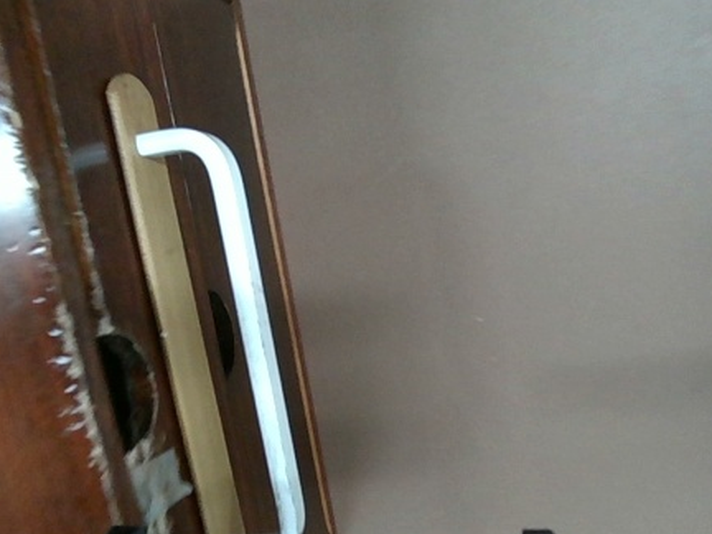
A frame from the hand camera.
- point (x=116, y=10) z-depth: 23 cm.
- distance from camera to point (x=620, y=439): 36 cm.
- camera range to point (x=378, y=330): 38 cm.
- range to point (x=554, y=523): 37 cm.
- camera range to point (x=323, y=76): 36 cm.
